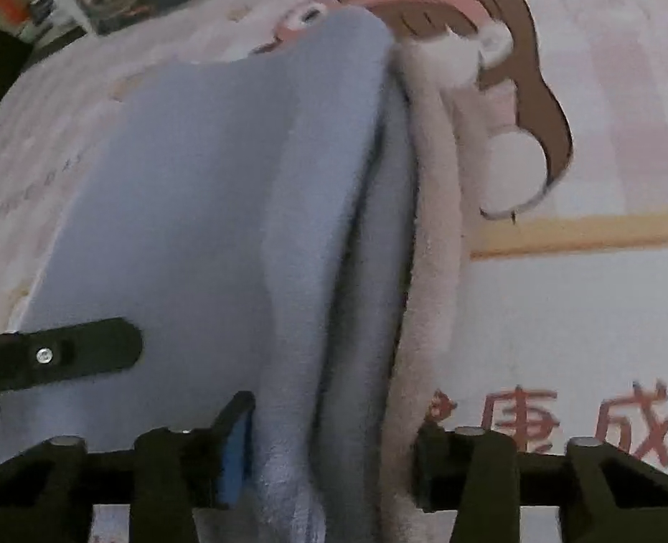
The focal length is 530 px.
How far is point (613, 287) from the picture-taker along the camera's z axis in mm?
162

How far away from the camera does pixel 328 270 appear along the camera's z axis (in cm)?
14.5

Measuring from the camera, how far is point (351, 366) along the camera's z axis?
136 millimetres

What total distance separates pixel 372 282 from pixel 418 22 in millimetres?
196

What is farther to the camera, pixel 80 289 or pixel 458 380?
pixel 80 289

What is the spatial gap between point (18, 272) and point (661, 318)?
38.3 centimetres

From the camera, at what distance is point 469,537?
0.06 m

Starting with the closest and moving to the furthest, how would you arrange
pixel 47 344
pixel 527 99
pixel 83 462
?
pixel 83 462 < pixel 47 344 < pixel 527 99

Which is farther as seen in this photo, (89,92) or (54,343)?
(89,92)

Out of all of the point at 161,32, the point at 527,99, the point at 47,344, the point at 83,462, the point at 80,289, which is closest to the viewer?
the point at 83,462

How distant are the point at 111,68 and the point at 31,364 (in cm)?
38.3

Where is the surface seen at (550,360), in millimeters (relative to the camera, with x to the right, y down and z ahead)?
(70, 28, 161)

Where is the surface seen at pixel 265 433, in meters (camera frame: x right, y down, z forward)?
(-0.016, 0.039, 0.124)

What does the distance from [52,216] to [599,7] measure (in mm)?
377

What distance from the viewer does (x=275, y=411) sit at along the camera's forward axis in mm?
127

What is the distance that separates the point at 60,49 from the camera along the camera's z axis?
576mm

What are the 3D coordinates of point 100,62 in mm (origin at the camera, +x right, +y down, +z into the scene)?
(-230, -208, 467)

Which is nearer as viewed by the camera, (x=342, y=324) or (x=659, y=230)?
(x=342, y=324)

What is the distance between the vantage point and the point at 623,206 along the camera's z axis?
0.570ft

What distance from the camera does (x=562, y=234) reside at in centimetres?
18.0

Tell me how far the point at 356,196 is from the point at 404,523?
0.09m

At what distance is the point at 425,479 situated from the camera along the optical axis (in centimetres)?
9.2

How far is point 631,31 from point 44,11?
69.6 cm
